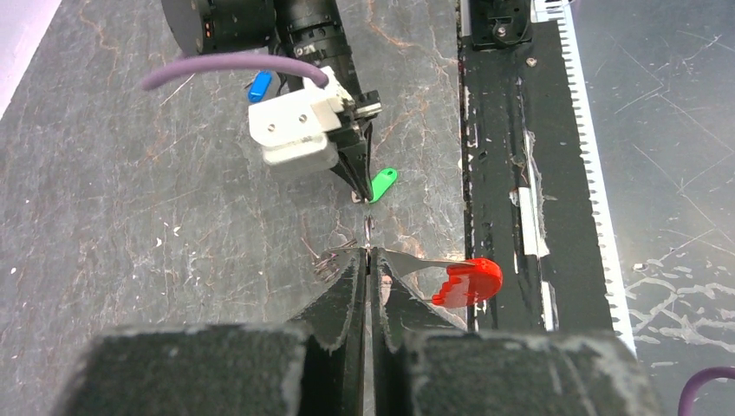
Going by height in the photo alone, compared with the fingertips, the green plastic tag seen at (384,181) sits higher.
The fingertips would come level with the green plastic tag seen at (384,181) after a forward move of 0.20 m.
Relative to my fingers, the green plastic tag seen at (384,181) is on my right.
